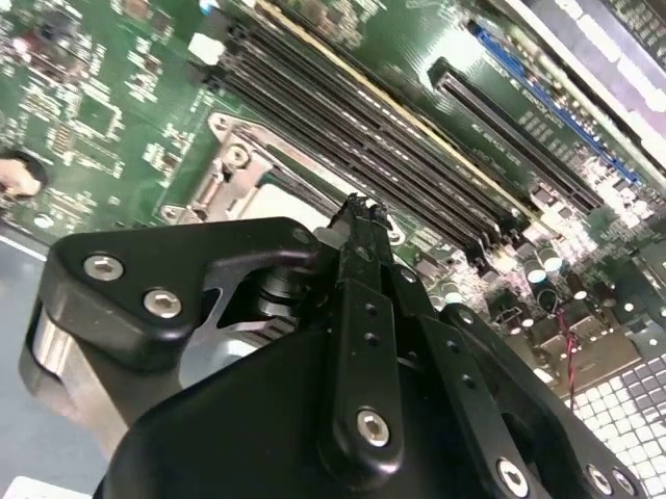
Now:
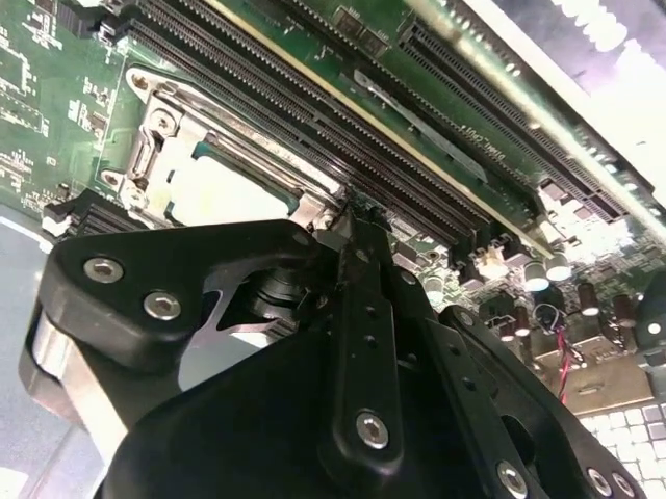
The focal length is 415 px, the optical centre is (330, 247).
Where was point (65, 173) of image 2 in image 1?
[125, 211]
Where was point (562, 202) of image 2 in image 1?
[549, 204]
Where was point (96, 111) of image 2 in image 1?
[170, 152]
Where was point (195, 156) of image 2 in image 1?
[258, 185]
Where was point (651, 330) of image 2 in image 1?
[627, 308]
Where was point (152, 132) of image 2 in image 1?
[222, 166]
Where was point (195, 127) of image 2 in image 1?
[261, 160]
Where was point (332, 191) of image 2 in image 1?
hidden
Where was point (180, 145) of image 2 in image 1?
[247, 175]
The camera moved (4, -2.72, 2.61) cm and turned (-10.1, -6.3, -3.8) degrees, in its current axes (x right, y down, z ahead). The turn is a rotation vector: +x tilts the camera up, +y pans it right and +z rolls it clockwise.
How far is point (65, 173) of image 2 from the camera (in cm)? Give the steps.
Same point in image 1: (125, 211)
Lens distortion: small
With the camera's turn undone = (125, 211) rotated by (10.1, 6.3, 3.8) degrees = (179, 127)
Shift in x = 179 - 65 = 114 px
Pixels from centre = 179 - 330 = -151 px
Depth = (focal length * move right - pixels from centre * move ahead) / shift = (415 * 4 - (-151) * 2.61) / 114 = (1660 - (-394.11)) / 114 = 2054.11 / 114 = 18.0 cm
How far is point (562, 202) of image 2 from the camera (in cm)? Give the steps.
Same point in image 1: (549, 204)
Lens distortion: small
With the camera's turn undone = (549, 204) rotated by (10.1, 6.3, 3.8) degrees = (625, 140)
Shift in x = 625 - 562 = 63 px
Pixels from centre = 625 - 330 = 295 px
Depth = (focal length * move right - pixels from centre * move ahead) / shift = (415 * 4 - 295 * 2.61) / 63 = (1660 - 769.95) / 63 = 890.05 / 63 = 14.1 cm
